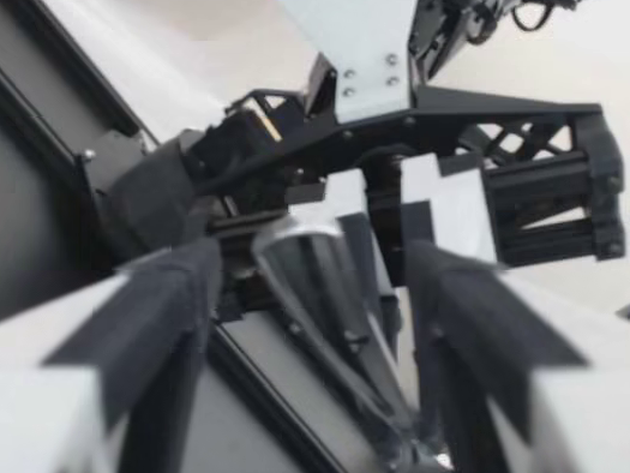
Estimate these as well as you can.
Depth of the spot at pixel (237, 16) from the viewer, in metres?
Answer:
Estimated at 0.873 metres.
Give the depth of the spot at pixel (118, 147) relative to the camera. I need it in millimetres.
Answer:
Roughly 697 millimetres from the viewpoint.
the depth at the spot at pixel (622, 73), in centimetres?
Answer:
Roughly 84.5 centimetres.
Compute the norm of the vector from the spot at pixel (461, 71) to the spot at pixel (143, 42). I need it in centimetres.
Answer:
35.7 centimetres or so.
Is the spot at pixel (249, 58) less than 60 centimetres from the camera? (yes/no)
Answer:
no
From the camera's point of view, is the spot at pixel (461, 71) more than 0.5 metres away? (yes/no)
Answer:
yes
